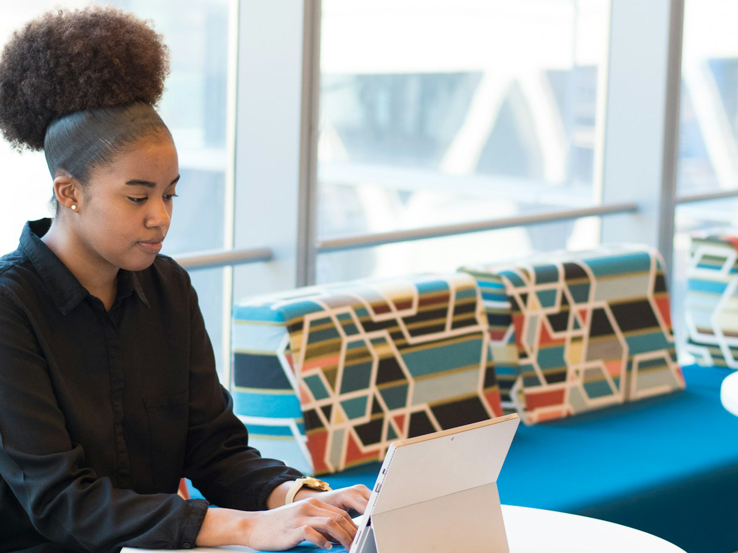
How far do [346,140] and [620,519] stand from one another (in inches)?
160

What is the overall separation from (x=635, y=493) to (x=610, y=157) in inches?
87.3

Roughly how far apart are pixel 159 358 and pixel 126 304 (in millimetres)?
96

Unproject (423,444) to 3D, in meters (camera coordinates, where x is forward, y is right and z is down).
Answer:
(1.48, 0.06, 0.19)

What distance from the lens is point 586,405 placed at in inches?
135

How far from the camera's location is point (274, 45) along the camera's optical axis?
11.2 feet

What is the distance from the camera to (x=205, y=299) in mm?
4509

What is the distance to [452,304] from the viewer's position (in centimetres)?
307

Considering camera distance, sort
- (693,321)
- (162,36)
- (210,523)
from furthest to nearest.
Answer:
1. (693,321)
2. (162,36)
3. (210,523)

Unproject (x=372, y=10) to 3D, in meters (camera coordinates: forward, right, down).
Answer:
(5.84, 0.02, -1.21)

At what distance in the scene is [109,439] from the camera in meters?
1.80

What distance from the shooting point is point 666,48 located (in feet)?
15.0

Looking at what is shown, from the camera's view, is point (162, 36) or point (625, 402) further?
point (625, 402)

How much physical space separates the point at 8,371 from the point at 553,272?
6.44ft

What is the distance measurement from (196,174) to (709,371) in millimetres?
2026

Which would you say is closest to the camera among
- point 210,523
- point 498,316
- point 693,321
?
point 210,523

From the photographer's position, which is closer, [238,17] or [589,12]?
[238,17]

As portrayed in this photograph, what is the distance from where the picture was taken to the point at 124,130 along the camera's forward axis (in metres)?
1.75

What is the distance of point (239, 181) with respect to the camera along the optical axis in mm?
3524

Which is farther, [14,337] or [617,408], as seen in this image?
[617,408]

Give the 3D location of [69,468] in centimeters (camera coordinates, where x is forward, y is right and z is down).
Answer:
(166, -39, 25)

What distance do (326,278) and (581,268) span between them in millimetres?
2401

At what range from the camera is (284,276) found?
3503mm
